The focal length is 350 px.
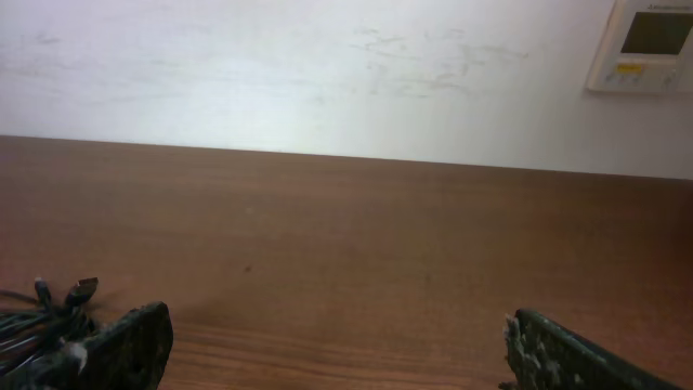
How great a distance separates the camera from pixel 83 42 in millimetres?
573

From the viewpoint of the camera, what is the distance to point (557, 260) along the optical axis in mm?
393

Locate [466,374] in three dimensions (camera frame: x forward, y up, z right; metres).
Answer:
(0.268, -0.138, 0.094)

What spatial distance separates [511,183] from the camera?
1.841 feet

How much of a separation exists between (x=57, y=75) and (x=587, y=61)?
0.866 metres

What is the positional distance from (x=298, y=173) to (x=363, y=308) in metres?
0.289

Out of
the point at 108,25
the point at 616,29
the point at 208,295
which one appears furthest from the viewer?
the point at 108,25

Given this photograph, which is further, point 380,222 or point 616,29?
point 616,29

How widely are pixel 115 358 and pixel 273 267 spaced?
0.299 m

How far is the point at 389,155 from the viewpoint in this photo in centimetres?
62.6

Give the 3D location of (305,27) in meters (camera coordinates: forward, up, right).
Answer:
(0.538, 0.255, -0.058)

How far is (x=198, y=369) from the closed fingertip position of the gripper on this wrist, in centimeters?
22.4

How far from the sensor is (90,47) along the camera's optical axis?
22.66 inches

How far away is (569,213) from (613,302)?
173 mm

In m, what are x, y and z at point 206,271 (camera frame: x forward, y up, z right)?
(0.359, -0.079, -0.140)

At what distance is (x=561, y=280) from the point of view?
0.366m

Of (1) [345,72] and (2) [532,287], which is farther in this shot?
(1) [345,72]

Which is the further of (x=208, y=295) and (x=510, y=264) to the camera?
(x=510, y=264)

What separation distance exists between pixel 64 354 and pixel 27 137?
82.0 cm

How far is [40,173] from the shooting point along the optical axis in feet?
1.745

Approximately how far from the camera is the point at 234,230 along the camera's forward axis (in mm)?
424

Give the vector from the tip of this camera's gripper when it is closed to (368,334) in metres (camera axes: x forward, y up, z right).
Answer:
(0.203, -0.084, 0.022)

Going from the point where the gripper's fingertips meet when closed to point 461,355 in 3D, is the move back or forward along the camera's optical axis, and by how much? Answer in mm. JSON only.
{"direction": "forward", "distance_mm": 187}

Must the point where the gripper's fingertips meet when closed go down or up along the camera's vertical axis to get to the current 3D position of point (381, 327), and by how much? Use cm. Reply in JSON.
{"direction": "down", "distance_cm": 8.1}

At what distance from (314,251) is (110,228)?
0.247m

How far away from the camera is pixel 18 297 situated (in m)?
0.320

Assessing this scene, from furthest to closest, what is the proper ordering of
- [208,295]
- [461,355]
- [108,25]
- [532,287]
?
[108,25] > [532,287] > [208,295] > [461,355]
